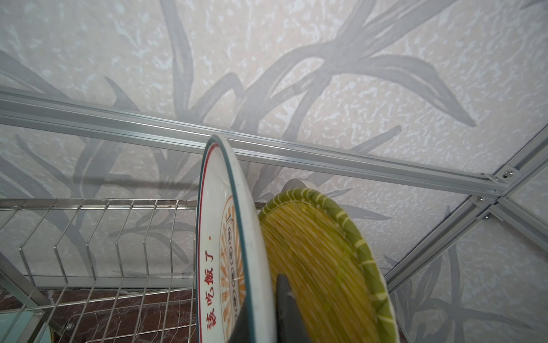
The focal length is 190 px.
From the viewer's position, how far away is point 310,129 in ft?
1.000

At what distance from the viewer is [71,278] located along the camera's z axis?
43.5 centimetres

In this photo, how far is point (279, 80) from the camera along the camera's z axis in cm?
25.9

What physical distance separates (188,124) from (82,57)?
0.429 ft

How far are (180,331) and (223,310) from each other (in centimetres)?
34.0

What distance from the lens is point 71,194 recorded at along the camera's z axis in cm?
32.7

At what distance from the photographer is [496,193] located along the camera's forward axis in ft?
1.250

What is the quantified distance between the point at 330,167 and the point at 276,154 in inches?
3.63

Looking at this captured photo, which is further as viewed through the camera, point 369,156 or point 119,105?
point 369,156

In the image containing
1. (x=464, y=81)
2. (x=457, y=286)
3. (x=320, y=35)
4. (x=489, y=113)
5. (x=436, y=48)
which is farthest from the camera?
(x=457, y=286)

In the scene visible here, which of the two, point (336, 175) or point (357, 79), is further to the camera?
point (336, 175)

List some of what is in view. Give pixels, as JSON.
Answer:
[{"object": "shiny stainless-steel wire dish rack", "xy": [88, 203]}]

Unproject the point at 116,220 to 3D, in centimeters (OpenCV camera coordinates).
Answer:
(-28.8, 8.5, 37.2)

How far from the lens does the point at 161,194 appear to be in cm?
34.8

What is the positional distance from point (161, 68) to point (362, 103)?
0.910 feet

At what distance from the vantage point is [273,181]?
0.359 metres

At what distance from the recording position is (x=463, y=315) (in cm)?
43.7

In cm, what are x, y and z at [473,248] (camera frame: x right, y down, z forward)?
(46.6, 15.8, 43.3)
